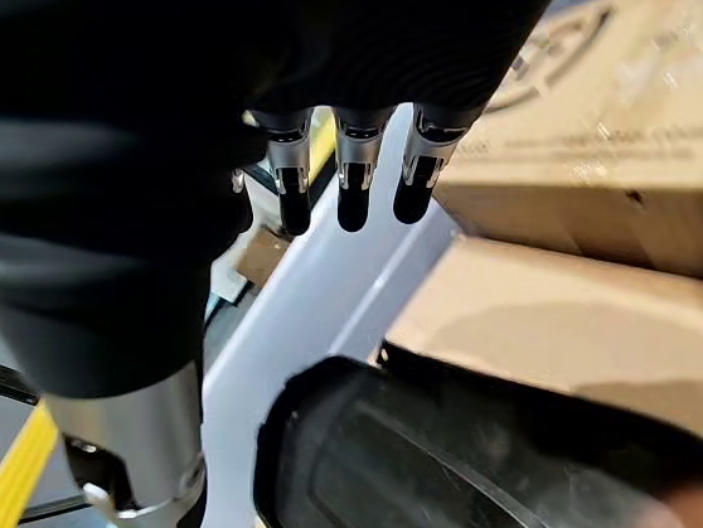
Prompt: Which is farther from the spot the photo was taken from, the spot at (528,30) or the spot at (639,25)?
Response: spot at (639,25)

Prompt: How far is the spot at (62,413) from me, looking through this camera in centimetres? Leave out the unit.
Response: 6.4

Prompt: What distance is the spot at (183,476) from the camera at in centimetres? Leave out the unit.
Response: 8.1

